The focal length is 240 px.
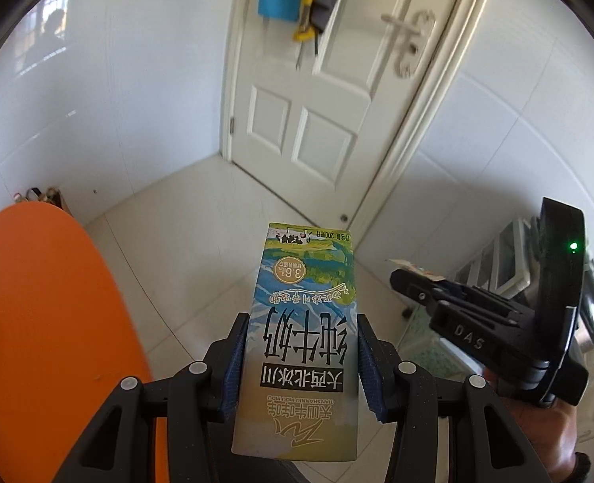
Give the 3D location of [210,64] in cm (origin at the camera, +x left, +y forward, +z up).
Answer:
(42.1, 93.2, 86.9)

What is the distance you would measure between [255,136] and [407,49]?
36.43 inches

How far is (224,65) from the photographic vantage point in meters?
0.997

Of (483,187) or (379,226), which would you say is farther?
(379,226)

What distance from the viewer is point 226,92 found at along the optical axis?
3.736ft

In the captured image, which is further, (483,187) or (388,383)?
(483,187)

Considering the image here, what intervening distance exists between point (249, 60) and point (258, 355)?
4.446ft

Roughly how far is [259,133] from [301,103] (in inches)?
14.07

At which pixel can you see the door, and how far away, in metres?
(324, 99), 0.912 metres

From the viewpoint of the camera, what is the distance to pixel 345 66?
0.766 m

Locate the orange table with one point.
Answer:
(42, 337)

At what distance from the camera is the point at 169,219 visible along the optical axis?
109.0cm

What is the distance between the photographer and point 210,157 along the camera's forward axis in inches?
55.54

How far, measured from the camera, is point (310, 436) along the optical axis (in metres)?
0.072

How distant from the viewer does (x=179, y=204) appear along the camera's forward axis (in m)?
1.161

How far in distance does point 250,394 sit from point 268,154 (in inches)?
52.96

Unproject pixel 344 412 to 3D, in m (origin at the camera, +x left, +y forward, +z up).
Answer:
(-0.019, 0.078, -0.066)

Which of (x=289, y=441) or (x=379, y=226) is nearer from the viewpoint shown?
(x=289, y=441)

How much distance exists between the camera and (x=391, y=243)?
3.512 feet
